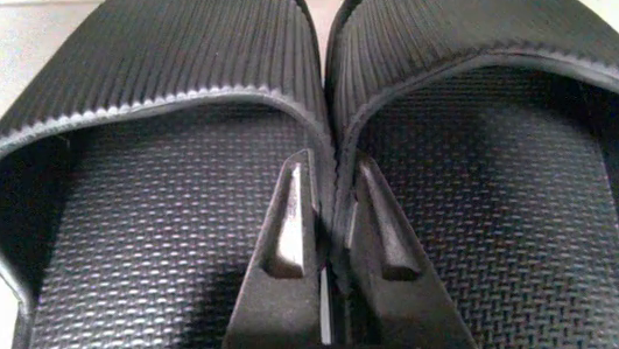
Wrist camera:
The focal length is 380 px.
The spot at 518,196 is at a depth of 0.16 m.
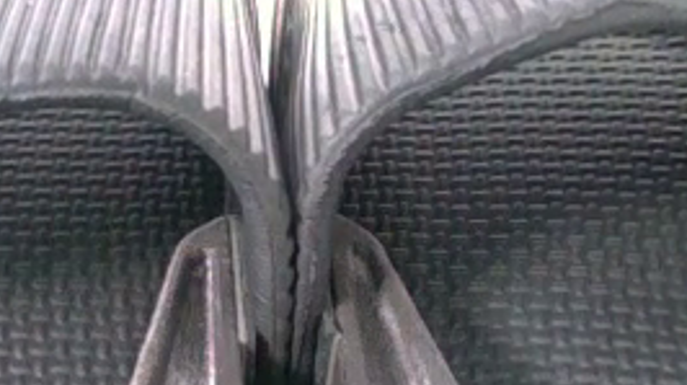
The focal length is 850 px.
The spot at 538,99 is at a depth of 0.15 m.
